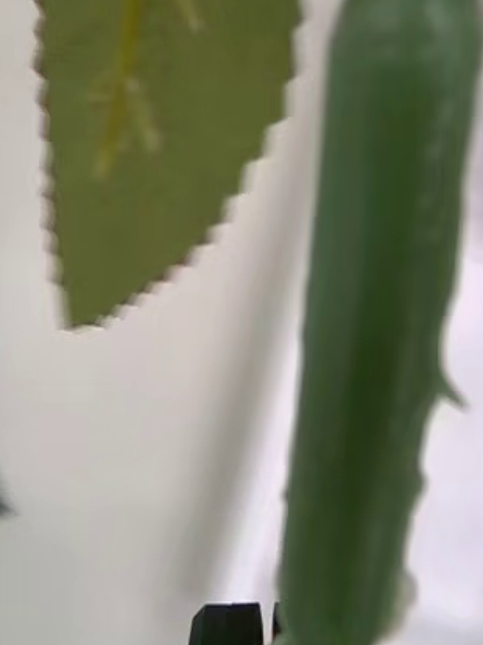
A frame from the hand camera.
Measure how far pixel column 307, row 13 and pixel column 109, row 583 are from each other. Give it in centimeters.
~28.1 centimeters.
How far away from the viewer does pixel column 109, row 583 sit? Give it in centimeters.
~29.4 centimeters.
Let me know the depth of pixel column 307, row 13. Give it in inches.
~10.8 inches.
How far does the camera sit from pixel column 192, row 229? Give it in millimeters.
~283 millimeters.
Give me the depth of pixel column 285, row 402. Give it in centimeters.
~28.1 centimeters.
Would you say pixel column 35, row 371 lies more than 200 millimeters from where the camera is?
Yes.
